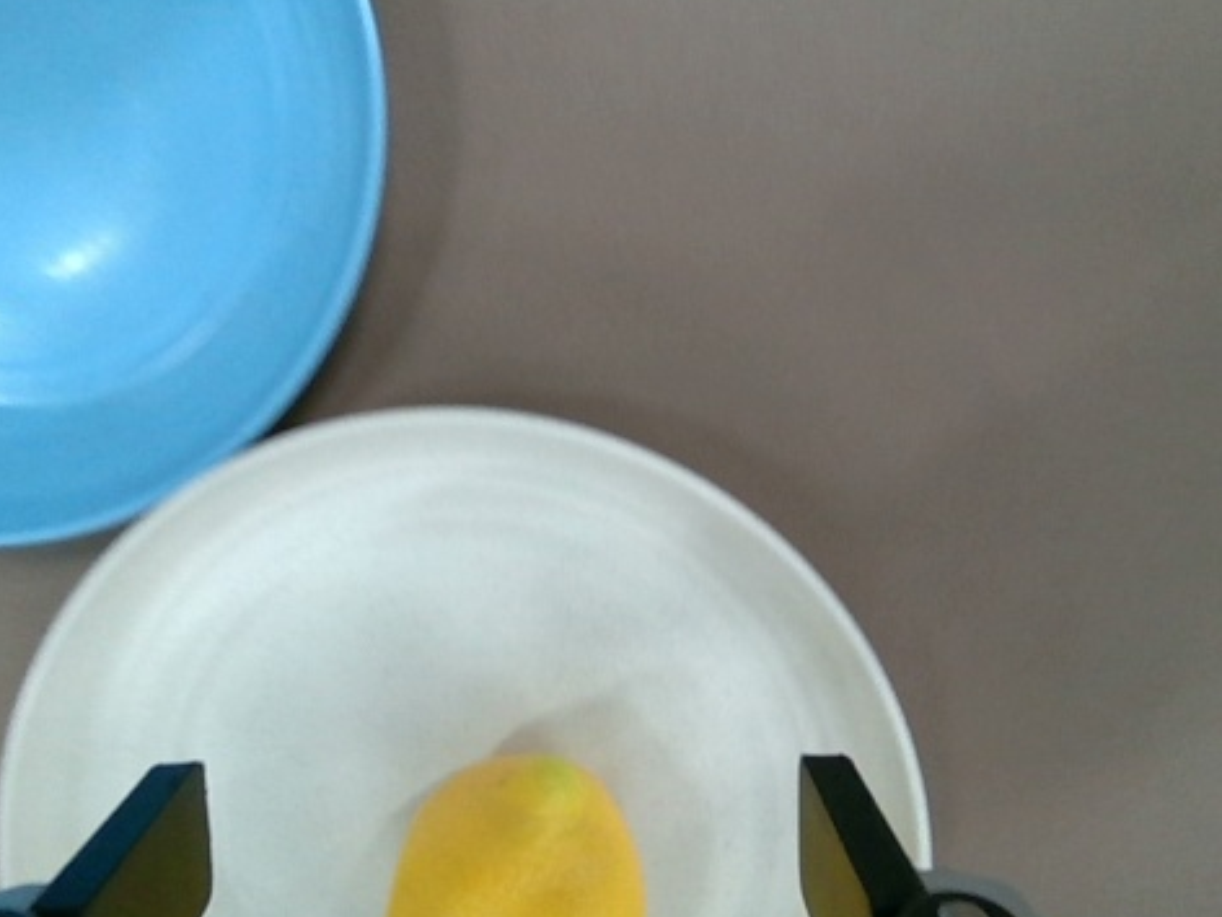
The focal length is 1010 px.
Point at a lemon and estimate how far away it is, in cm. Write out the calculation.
Pixel: (516, 910)
Endpoints: (392, 889), (643, 889)
Size in the image = 643 - 392 = 251 px
Physical size ≈ 5.5 cm
Distance = focal length * physical size / size in the image = 1010 * 5.5 / 251 = 22.1 cm
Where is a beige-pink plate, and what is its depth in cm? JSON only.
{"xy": [384, 563], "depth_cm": 24.0}
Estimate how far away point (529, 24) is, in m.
0.239
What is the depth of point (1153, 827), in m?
0.265
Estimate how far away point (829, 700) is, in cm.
23.3
